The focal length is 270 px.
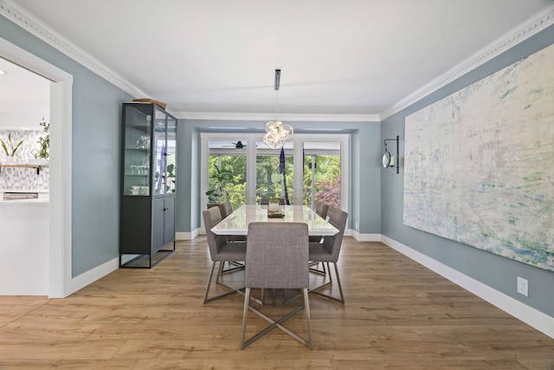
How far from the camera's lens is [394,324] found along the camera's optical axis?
213cm

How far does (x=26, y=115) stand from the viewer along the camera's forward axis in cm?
493

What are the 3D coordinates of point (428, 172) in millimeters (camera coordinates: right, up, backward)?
(1993, 159, -3506)

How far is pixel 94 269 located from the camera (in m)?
3.00

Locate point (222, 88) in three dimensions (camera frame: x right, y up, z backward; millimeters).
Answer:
(-761, 1330, -3699)

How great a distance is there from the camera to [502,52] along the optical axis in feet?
8.04

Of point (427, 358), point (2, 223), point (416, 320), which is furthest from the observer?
point (2, 223)

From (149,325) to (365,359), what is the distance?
162cm

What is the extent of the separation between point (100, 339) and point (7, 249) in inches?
63.7

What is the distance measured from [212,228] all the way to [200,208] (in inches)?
142

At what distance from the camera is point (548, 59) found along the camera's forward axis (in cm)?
200

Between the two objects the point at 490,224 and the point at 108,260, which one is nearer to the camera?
the point at 490,224

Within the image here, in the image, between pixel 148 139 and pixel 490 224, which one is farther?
pixel 148 139

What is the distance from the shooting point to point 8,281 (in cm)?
262

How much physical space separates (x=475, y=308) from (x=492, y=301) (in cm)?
23

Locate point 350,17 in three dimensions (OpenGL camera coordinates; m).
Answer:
(0.57, 1.31, -2.09)

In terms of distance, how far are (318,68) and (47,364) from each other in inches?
133

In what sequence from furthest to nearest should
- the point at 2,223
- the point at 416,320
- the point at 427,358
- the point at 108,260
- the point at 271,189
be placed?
the point at 271,189
the point at 108,260
the point at 2,223
the point at 416,320
the point at 427,358

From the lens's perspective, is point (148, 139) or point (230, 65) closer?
point (230, 65)

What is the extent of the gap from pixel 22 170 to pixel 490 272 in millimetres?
7434

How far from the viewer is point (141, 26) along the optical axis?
88.3 inches

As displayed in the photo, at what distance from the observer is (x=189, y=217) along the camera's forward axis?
5082 mm

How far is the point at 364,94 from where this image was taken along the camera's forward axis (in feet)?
12.9
